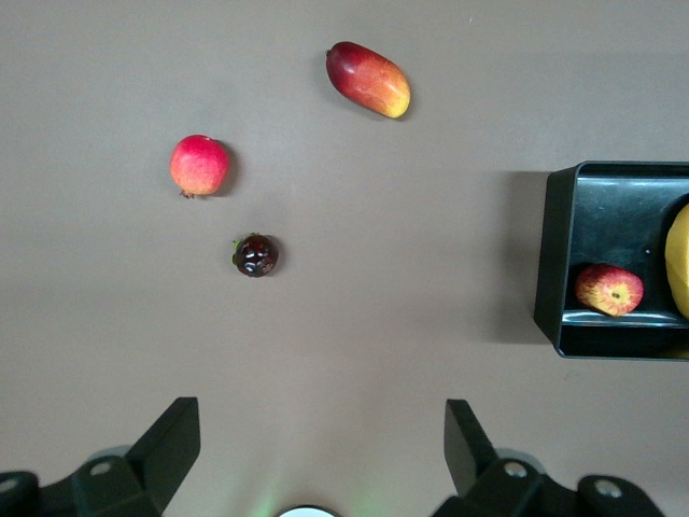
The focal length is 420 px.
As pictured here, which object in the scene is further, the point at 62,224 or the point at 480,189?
the point at 62,224

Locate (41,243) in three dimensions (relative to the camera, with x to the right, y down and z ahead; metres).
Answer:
(-0.474, -0.030, 0.639)

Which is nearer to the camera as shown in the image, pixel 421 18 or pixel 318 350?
pixel 421 18

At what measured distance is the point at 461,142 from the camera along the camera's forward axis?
578 mm

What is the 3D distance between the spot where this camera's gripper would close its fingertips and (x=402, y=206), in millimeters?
466

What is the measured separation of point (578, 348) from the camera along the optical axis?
1.773 ft

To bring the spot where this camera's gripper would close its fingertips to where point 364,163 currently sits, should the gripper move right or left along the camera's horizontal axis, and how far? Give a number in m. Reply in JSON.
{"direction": "right", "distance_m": 0.034}

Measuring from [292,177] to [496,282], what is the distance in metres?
0.34

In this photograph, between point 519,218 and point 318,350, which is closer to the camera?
point 519,218

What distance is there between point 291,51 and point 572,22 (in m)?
0.37

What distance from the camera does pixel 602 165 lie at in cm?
49.3

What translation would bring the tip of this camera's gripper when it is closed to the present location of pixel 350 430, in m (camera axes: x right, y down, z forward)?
(0.014, 0.206, 0.503)

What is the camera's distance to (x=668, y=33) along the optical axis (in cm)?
53.8

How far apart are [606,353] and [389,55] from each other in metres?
0.48

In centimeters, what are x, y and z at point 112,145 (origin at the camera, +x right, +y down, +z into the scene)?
(-34.5, -17.2, 60.6)

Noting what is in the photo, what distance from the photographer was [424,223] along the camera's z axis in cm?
60.1

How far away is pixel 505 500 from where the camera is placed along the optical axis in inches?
3.60

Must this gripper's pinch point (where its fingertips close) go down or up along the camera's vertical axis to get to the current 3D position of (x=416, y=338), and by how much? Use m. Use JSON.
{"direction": "down", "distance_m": 0.052}

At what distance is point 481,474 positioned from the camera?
109 millimetres

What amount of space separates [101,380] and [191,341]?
6.73 inches

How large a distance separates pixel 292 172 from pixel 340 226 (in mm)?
104

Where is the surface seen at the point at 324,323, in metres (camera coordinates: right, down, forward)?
(-0.036, 0.092, 0.637)

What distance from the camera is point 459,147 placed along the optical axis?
57.9cm

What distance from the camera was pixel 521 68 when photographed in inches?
21.88

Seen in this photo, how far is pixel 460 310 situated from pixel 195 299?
403 mm
